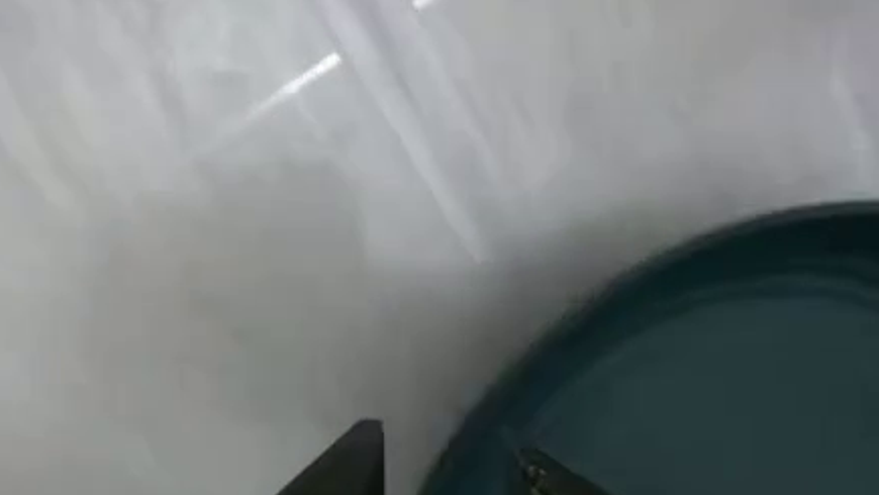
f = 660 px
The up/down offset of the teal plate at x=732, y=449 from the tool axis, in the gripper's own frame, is 2.8 centimetres down.
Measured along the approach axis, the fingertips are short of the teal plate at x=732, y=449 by 4.4 centimetres.
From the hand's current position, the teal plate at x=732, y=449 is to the right.
